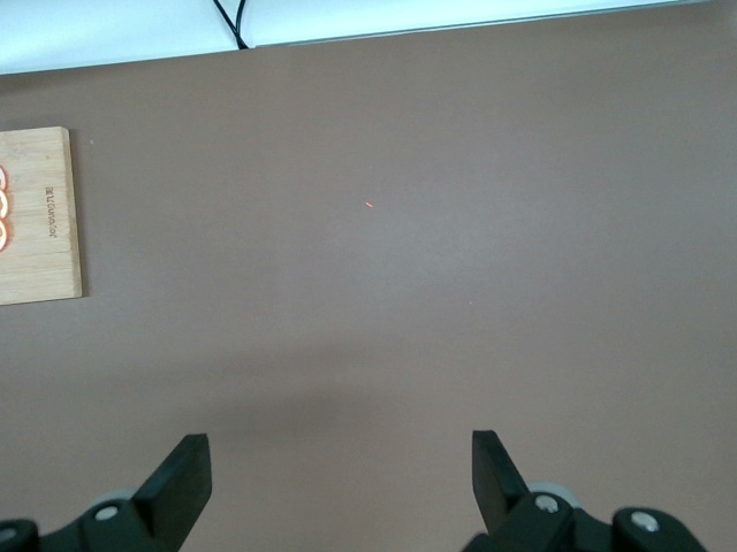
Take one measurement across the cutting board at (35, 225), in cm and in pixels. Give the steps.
Physical span ~ 23.5 cm
Edges: (28, 130), (41, 300)
Span in the image = sqrt((41 - 28)**2 + (300 - 130)**2) = 170 px
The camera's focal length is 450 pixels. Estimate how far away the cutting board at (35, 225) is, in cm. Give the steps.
Depth = focal length * physical span / span in the image = 450 * 23.5 / 170 = 62.2 cm
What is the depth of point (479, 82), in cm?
62.1
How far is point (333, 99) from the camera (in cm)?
62.2
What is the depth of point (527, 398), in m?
0.61
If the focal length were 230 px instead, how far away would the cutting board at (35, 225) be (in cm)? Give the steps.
Depth = focal length * physical span / span in the image = 230 * 23.5 / 170 = 31.8 cm
